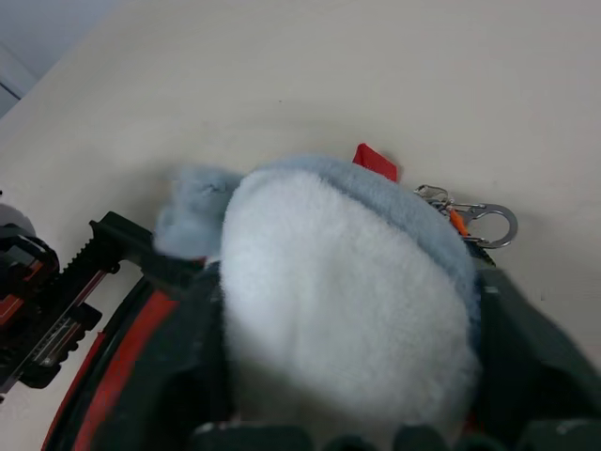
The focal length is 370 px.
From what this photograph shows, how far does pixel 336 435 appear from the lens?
0.065m

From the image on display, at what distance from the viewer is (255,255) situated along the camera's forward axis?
0.074 m

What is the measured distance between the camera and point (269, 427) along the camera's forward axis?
0.177ft

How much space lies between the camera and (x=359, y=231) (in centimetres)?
7.1

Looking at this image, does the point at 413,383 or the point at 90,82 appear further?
the point at 90,82

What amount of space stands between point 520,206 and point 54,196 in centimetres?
33.3

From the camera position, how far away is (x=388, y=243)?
0.231 ft

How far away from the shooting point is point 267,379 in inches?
2.75

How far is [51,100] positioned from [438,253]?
1.697ft

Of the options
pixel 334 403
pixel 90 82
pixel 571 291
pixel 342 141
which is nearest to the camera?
pixel 334 403

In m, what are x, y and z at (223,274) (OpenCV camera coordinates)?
(-0.015, 0.010, 0.078)

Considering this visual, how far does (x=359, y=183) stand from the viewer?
7.9 cm

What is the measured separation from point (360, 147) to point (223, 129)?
11.4cm

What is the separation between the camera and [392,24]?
0.219 metres

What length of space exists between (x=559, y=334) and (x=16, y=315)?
0.180m

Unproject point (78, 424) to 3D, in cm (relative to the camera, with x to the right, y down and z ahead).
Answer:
(-8.4, 7.7, 14.2)

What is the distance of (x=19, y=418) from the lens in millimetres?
187

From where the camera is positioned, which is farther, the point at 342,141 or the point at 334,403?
the point at 342,141

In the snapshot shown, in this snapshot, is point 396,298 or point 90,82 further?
point 90,82

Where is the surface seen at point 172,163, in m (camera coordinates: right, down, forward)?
(-0.084, -0.042, 0.251)

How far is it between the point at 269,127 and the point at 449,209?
0.398ft

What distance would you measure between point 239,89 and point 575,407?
247 millimetres

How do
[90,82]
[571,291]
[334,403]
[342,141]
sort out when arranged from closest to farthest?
[334,403] < [571,291] < [342,141] < [90,82]
